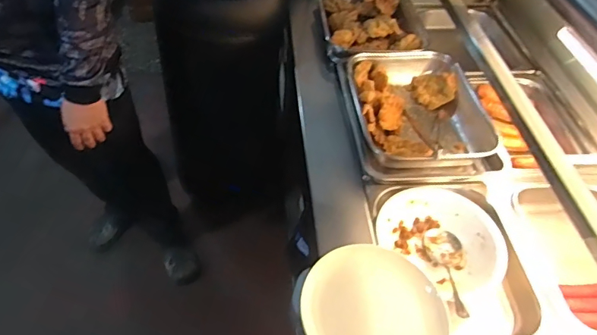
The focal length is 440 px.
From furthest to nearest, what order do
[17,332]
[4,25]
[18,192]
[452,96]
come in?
[18,192] → [17,332] → [452,96] → [4,25]

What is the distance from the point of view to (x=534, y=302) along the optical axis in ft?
2.514

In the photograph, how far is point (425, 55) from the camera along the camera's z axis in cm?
108.7

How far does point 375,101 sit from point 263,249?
2.529 ft

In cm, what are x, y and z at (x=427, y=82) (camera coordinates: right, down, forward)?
(31.0, -20.8, 107.5)

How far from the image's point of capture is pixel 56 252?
1.567 metres

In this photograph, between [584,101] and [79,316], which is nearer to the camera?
[584,101]

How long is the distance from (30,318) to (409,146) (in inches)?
54.14

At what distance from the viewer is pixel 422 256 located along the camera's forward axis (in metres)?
0.857

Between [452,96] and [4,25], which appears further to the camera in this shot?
[452,96]

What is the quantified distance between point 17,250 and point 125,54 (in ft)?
4.579

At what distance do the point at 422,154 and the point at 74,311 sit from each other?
130.7cm

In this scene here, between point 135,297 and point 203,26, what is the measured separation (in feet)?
3.199

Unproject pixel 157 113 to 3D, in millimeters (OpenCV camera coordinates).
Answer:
(-559, -215, 1704)

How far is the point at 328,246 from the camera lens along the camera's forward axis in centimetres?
78.0

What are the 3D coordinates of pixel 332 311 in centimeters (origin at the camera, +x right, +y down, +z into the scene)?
(5.1, 22.1, 69.7)

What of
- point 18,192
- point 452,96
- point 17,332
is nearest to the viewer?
point 452,96

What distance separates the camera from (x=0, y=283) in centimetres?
150.4

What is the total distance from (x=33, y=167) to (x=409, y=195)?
4.905ft

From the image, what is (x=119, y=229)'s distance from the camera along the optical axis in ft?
5.419

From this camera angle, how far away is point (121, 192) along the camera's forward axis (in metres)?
1.398

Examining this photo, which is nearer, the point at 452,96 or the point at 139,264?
the point at 452,96

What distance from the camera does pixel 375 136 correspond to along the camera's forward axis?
94.6cm
